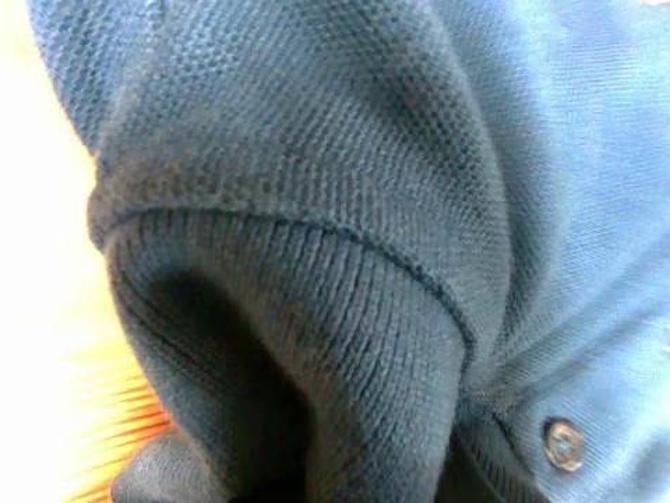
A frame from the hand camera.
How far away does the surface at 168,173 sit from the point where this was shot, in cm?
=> Roughly 8.3 centimeters.
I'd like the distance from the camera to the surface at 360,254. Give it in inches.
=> Roughly 3.1 inches.
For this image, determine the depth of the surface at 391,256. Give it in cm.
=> Roughly 8.2 centimeters.
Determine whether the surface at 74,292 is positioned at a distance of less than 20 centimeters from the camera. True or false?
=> True.
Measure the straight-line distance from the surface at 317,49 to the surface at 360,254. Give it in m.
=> Roughly 0.045 meters.
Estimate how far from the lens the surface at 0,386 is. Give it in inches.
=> Roughly 3.9 inches.
